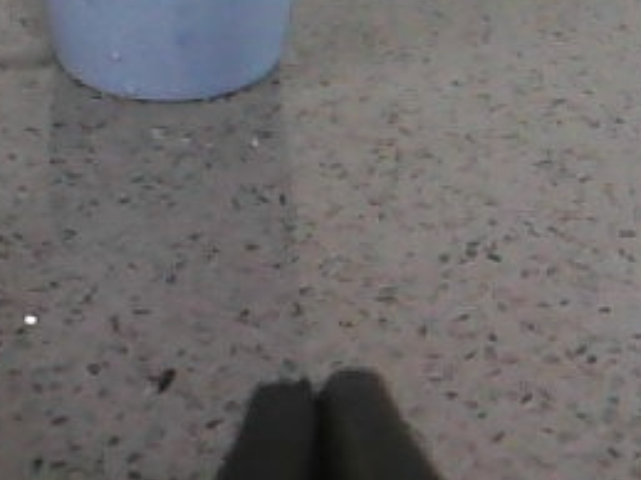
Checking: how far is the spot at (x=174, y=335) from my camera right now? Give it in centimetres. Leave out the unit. 21.7
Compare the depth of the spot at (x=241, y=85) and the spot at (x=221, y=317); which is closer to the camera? spot at (x=221, y=317)
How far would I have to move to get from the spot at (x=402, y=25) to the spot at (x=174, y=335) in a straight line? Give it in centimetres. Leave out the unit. 14.1
